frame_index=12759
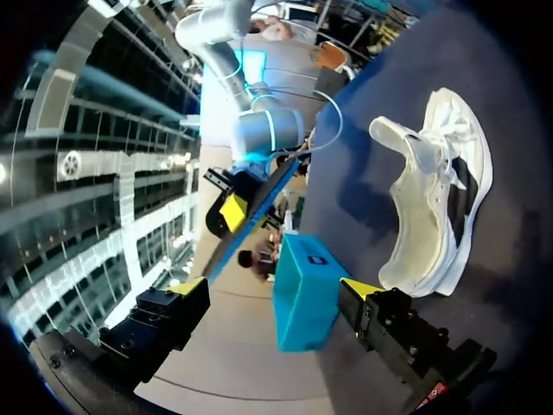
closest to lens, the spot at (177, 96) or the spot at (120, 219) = The spot at (120, 219)
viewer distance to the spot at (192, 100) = 5.08 m
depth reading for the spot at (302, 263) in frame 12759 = 0.49 m
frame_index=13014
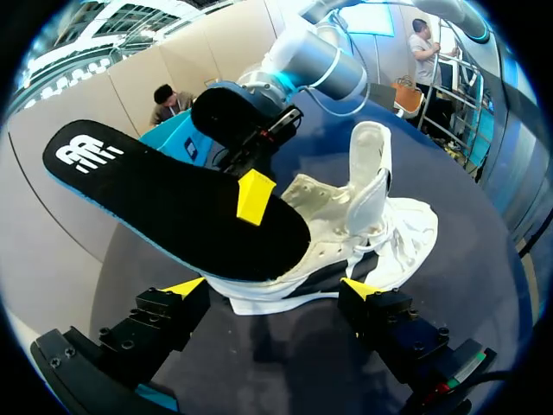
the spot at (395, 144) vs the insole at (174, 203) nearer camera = The insole at (174, 203)
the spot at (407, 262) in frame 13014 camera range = 0.14 m
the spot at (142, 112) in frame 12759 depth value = 3.32 m
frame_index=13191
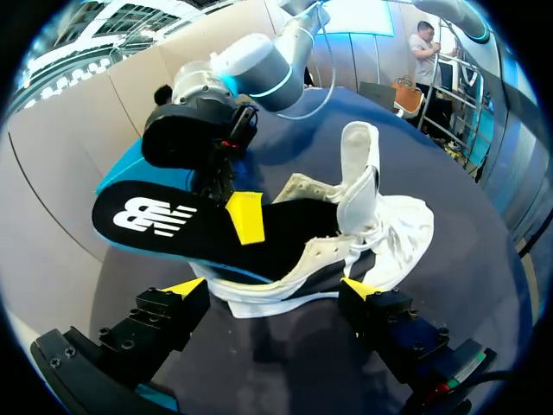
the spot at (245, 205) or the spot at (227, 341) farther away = The spot at (227, 341)
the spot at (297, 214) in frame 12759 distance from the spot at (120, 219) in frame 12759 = 3.93 m
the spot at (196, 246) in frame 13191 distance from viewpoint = 0.11 m
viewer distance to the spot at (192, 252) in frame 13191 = 0.11 m
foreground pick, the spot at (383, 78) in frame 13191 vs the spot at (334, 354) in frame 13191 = The spot at (334, 354) in frame 13191
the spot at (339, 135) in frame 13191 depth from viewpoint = 0.42 m
